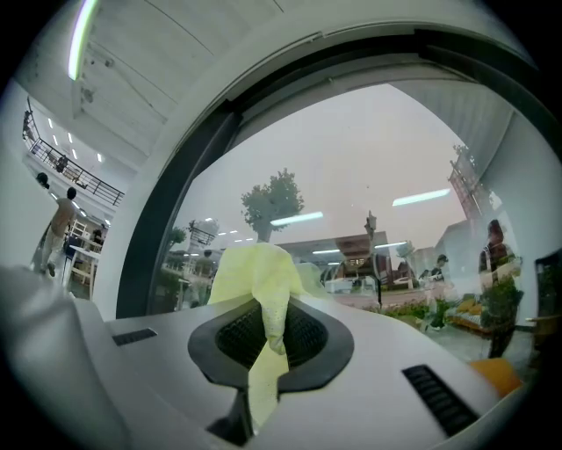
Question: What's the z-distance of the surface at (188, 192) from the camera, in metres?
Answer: 0.577 metres

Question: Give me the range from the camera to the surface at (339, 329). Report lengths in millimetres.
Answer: 74 millimetres

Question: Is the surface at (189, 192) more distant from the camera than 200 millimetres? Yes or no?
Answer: yes

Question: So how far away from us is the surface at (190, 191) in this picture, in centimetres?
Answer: 58.4 centimetres

